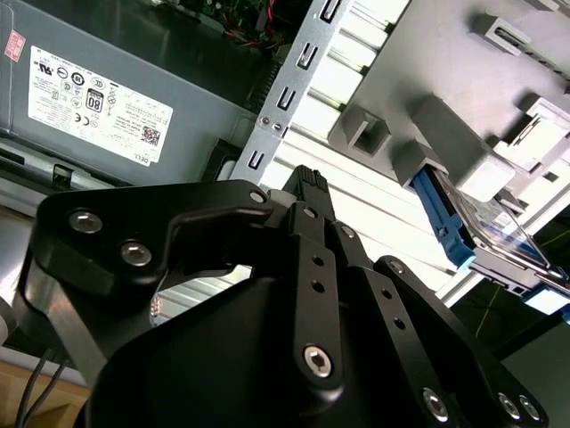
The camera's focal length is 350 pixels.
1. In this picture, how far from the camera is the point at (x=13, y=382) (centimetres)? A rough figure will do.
approximately 89 cm
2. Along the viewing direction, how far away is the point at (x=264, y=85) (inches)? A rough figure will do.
approximately 10 in
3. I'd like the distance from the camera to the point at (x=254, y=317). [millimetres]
approximately 78 mm
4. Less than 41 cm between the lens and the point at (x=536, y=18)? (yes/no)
yes
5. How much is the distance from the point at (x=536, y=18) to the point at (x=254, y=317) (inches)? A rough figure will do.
approximately 14 in
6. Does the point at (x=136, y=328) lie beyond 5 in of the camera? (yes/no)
no
